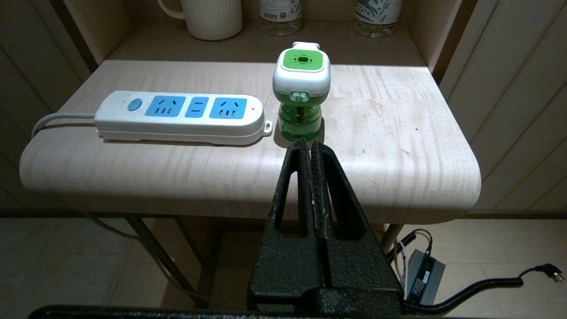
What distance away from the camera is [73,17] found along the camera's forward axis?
380 millimetres

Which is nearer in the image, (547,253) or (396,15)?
(396,15)

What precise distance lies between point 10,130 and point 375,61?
2.796 feet

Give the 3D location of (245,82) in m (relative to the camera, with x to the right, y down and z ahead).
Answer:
(-0.054, -0.107, 0.386)

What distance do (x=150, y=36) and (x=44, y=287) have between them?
943 millimetres

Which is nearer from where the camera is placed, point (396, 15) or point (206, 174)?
point (206, 174)

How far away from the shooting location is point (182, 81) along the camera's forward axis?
15.33 inches

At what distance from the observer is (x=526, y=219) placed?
1.091 m

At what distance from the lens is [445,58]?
0.377 metres

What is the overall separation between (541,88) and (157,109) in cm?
76.4

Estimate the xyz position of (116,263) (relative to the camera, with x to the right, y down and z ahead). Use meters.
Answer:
(-0.574, 0.347, 0.961)

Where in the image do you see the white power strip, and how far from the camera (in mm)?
(181, 116), 295 mm

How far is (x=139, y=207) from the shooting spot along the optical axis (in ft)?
1.054

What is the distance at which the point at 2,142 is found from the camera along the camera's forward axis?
0.727 metres

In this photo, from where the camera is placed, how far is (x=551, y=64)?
1.870 feet

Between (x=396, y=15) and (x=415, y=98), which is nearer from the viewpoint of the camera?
(x=415, y=98)

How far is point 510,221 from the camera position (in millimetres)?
1089

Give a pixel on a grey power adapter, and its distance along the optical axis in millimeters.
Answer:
[424,276], 918 millimeters

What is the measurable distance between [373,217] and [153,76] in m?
0.346
